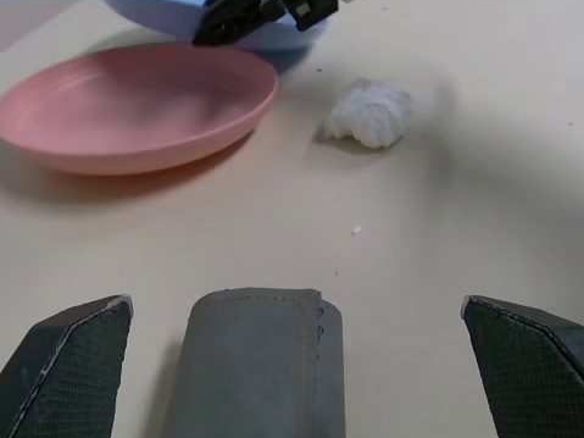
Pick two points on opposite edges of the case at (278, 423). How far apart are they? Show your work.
Real size ≈ 6.1 cm
Endpoints: (165, 423), (344, 423)
Size in pixels = 344 - 165 = 179 px
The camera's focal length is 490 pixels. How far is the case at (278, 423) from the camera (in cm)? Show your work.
Depth = focal length × real size / size in pixels = 490 × 6.1 / 179 = 16.7 cm
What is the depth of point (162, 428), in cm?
18.0
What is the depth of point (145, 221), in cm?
28.1
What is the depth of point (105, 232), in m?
0.278
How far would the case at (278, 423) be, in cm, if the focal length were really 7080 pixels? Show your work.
Depth = focal length × real size / size in pixels = 7080 × 6.1 / 179 = 241.3 cm
